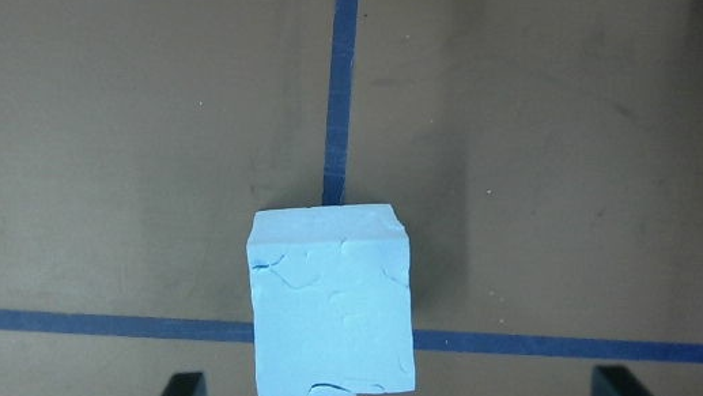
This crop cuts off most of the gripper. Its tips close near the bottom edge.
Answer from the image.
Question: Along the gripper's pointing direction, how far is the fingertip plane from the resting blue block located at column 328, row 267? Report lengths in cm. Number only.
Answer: 7.3

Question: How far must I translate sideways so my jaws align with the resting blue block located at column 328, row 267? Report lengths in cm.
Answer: 2.0 left

